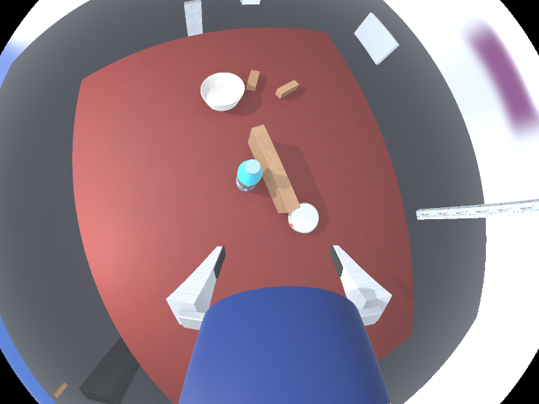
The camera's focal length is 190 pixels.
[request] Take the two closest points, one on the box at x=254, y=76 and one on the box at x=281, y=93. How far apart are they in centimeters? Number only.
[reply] 6.9
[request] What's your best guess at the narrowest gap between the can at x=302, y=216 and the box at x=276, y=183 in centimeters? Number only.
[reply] 0.6
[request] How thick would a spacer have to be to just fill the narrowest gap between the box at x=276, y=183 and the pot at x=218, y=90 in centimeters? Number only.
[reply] 11.6
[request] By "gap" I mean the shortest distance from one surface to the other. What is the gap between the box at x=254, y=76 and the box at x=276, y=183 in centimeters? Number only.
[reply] 18.2
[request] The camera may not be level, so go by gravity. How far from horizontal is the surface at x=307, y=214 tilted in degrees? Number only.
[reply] 0
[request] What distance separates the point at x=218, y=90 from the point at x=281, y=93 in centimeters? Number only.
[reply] 20.7
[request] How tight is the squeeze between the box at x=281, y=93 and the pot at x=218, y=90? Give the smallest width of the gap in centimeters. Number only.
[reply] 11.1
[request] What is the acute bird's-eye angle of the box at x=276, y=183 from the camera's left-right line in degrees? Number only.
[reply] 66
